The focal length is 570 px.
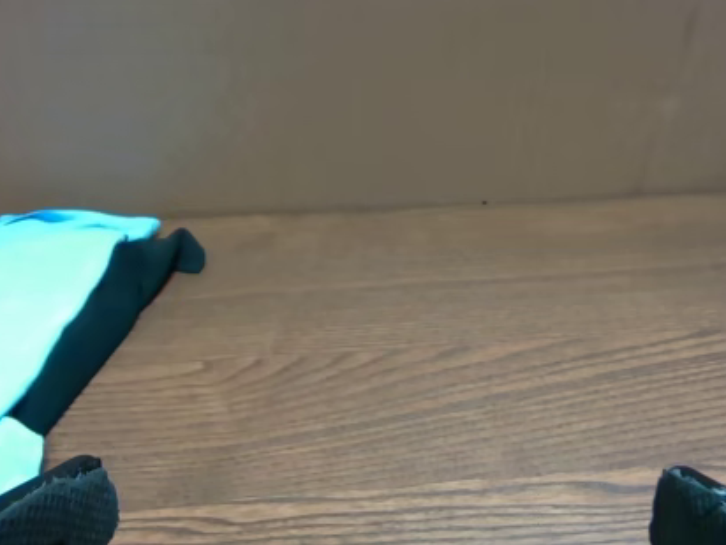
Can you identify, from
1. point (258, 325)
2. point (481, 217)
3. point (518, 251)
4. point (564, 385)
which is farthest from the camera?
point (481, 217)

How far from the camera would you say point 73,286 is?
0.445 m

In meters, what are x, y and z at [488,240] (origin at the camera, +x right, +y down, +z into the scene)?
(0.122, -0.030, 0.552)

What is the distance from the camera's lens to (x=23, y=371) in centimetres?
36.0

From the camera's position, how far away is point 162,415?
35.5 centimetres

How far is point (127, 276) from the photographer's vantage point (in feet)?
1.532

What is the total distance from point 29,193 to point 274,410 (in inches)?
16.14

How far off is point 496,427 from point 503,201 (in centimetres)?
34.8

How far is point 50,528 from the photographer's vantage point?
0.079m

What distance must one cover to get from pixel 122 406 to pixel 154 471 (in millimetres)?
65

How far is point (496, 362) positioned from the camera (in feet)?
1.273

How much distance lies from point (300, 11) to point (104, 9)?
0.167m

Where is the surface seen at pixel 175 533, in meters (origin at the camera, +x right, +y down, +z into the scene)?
(-0.092, 0.129, 0.281)

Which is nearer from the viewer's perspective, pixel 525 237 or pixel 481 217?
pixel 525 237

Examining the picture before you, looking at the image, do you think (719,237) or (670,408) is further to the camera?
(719,237)

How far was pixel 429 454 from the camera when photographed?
0.319m

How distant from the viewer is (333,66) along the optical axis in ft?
1.760

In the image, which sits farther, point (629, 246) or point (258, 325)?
point (629, 246)

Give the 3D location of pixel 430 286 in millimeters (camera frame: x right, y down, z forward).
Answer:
(57, 12, 479)

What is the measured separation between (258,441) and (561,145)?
442 mm

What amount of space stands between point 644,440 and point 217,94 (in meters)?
0.458

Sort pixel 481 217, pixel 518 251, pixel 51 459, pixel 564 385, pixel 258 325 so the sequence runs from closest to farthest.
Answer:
pixel 51 459 < pixel 564 385 < pixel 258 325 < pixel 518 251 < pixel 481 217

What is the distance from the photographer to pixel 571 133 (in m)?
0.589
